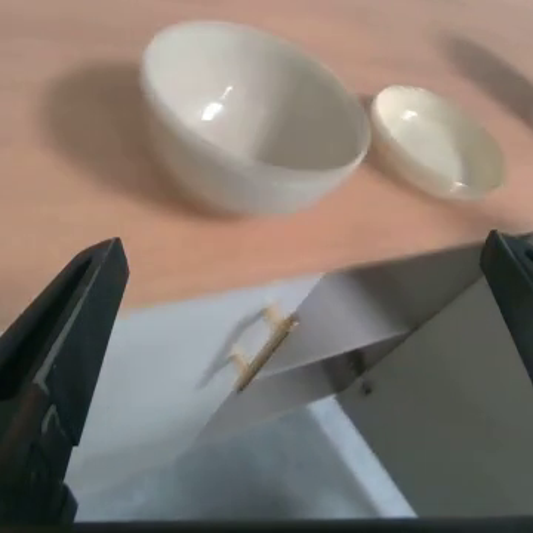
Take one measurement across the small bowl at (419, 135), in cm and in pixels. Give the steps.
Actual size ≈ 12.8 cm
Endpoints: (372, 104), (496, 187)
Apparent size = sqrt((496 - 372)^2 + (187 - 104)^2) = 149 px
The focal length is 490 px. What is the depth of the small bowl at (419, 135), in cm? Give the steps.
Depth = focal length * actual size / apparent size = 490 * 12.8 / 149 = 42.1 cm
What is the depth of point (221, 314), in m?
0.330
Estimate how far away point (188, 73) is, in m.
0.294
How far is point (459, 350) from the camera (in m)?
0.719
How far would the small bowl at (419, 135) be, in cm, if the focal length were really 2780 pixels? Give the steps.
Depth = focal length * actual size / apparent size = 2780 * 12.8 / 149 = 238.8 cm
